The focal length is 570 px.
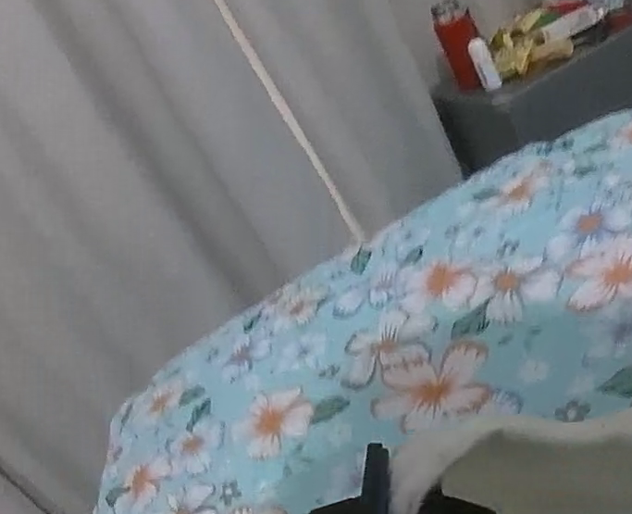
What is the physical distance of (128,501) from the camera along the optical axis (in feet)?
1.350

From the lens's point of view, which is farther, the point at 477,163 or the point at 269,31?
the point at 477,163

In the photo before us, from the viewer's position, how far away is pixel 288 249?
4.033 ft

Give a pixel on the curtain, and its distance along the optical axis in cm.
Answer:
(30, 56), 101.3 cm

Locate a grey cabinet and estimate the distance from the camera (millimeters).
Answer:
(576, 93), 1002 millimeters

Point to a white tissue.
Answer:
(585, 472)

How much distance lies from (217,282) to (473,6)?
34.91 inches

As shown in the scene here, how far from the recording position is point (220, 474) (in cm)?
37.4

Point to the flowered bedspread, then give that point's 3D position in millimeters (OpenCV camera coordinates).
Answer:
[446, 382], at (77, 74, 329)

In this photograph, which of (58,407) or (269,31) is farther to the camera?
(58,407)

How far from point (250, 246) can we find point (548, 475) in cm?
114.4

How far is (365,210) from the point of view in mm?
1231

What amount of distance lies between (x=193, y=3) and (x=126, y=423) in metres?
0.819

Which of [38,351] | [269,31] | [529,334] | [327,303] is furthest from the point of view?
[38,351]

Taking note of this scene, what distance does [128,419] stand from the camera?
1.776 feet

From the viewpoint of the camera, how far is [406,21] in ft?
3.960

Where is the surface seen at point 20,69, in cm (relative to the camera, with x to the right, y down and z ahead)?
(-61.3, -39.2, 101.5)

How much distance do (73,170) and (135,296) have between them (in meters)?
0.309

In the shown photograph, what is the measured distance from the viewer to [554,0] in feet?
3.931

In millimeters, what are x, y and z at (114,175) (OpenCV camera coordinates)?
(-424, -176, 1136)

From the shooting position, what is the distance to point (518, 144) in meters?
1.015
